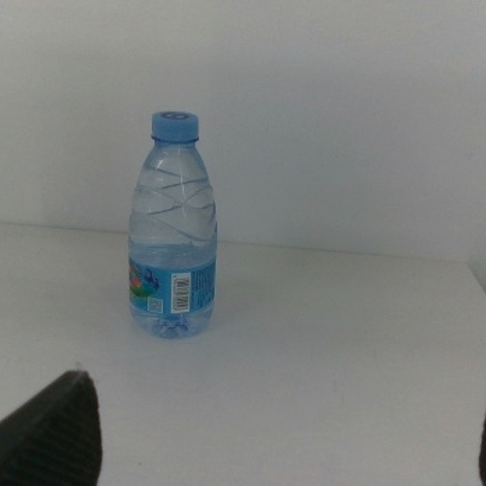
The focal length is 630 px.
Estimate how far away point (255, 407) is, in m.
0.417
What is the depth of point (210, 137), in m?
0.615
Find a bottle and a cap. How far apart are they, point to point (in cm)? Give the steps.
Bottle: pixel (173, 243), depth ≈ 44.8 cm
Cap: pixel (173, 124), depth ≈ 42.4 cm
Gap in the image plane ≈ 7.9 cm
Depth gap = 44.8 - 42.4 = 2.4 cm
Straight-line distance = √(gap in the image plane² + depth gap²) = √(7.9² + 2.4²) = 8.3 cm
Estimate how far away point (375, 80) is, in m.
0.587
